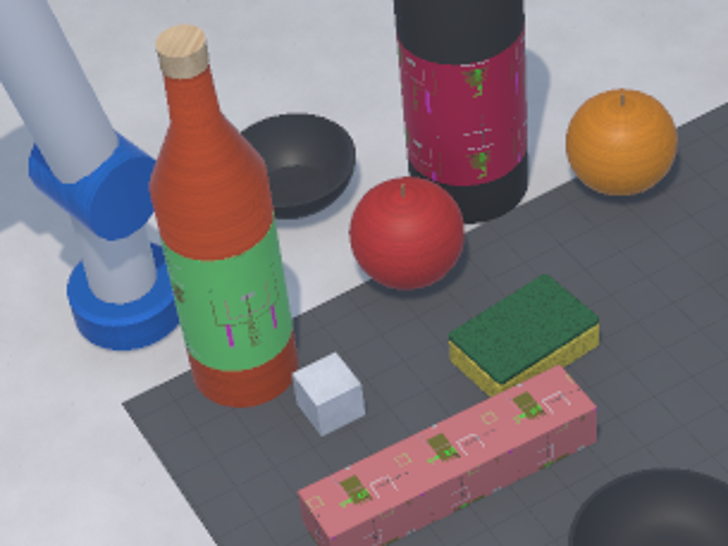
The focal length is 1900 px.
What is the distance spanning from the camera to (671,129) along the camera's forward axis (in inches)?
54.86

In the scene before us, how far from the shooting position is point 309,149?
4.840 ft

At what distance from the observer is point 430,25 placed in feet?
4.223

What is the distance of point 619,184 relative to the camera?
1391 mm

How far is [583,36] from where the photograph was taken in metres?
1.554

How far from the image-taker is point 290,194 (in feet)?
4.774

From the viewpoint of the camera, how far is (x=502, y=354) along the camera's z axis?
1.295 meters

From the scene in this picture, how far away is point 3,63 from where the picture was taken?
1160mm

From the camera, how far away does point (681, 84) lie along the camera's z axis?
4.939 ft
